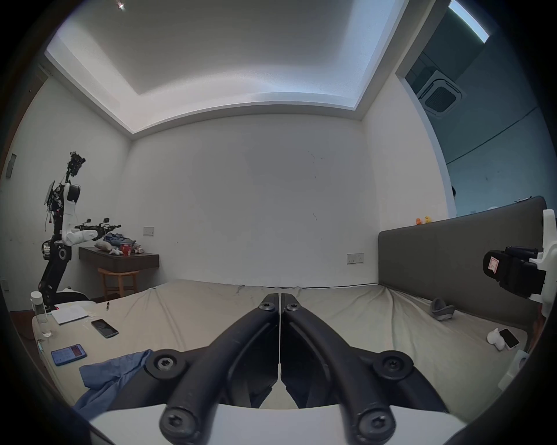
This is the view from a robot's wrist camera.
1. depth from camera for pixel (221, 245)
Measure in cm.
146.1 cm
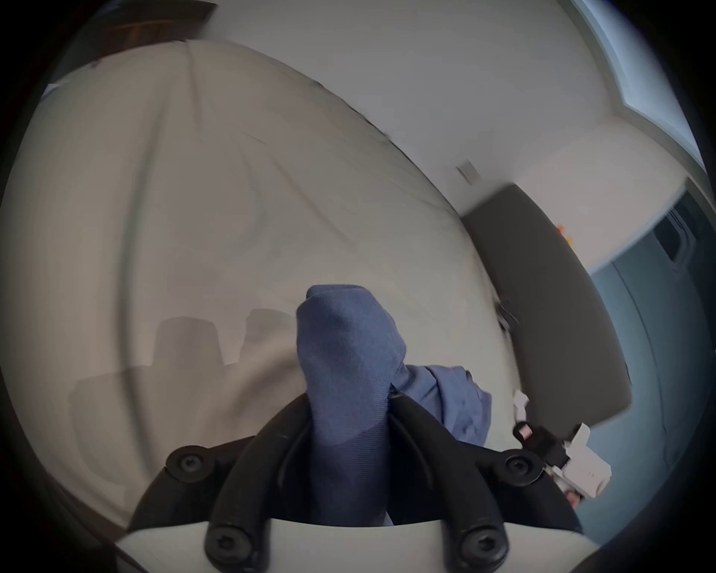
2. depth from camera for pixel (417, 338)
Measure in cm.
30.1 cm
